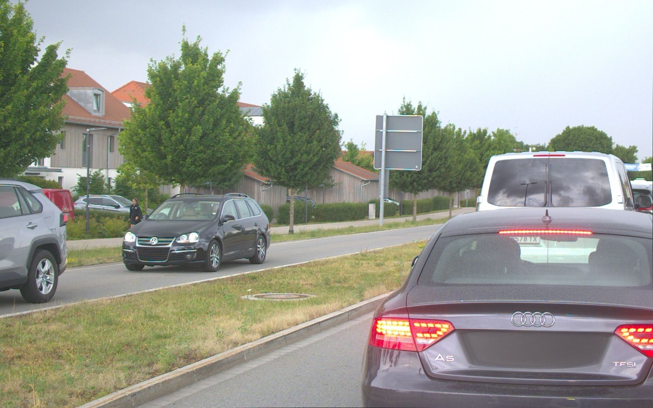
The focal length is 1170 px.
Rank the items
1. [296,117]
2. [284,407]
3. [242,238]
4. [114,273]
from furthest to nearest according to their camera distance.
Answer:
[296,117], [242,238], [114,273], [284,407]

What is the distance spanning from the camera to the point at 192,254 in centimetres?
2105

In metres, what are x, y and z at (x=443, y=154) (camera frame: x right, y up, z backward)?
(7.32, 2.75, -71.61)

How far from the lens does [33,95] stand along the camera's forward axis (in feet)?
87.2

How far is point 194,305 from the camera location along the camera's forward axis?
581 inches

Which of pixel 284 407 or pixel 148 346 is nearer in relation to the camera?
pixel 284 407

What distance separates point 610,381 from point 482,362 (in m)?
0.56

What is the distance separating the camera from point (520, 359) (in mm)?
5161

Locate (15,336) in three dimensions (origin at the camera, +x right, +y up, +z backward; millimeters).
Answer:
(-2930, -1287, -11069)

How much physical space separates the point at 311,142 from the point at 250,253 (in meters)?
26.7

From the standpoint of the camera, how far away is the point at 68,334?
11.4 metres

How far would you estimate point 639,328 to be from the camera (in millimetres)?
5015

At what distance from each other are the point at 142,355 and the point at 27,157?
18.1 metres

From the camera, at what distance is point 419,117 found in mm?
60497

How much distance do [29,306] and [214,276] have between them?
578 centimetres

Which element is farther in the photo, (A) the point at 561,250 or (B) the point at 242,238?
(B) the point at 242,238

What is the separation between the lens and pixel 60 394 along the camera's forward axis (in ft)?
27.1

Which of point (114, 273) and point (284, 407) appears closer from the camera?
point (284, 407)

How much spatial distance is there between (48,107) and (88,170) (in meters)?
49.5

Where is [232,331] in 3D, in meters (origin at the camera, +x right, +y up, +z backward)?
(-0.91, -1.30, -11.56)

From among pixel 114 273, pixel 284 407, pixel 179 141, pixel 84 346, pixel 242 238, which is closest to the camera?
pixel 284 407

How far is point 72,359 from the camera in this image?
32.5ft

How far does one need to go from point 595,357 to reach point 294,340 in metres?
6.41
